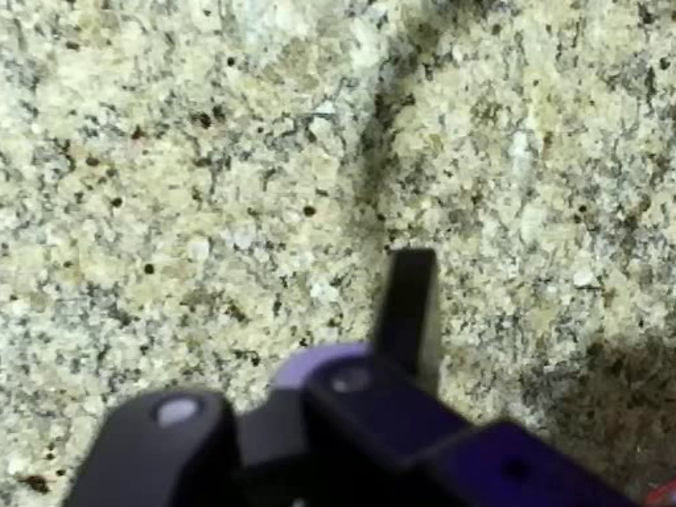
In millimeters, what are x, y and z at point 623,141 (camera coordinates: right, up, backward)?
(130, 51, -425)

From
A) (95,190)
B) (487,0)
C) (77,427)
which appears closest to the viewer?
(487,0)

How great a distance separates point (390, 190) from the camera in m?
0.434

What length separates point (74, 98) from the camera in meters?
0.419

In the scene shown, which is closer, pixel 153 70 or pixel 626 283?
pixel 153 70

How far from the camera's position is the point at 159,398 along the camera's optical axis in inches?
4.48

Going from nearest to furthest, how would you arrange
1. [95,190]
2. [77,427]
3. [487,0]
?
1. [487,0]
2. [95,190]
3. [77,427]

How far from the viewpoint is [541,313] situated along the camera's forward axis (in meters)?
0.458

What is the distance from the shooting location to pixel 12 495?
487mm

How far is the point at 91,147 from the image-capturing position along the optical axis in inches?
16.79

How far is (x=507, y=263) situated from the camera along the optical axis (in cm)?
44.8

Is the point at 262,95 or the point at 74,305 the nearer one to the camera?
the point at 262,95

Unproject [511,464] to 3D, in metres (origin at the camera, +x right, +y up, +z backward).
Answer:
(0.017, -0.020, -0.093)

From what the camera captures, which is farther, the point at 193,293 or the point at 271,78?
the point at 193,293

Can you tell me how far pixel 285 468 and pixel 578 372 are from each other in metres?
0.376

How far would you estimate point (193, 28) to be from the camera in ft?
1.337

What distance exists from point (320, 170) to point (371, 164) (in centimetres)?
2.2

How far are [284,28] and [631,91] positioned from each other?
154 mm

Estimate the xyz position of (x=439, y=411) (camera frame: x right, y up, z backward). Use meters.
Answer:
(0.012, -0.018, -0.110)

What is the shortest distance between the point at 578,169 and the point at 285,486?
0.340 m

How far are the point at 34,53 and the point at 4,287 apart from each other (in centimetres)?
10.3

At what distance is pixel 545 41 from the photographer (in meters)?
0.408

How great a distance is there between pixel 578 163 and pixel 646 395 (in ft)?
0.428
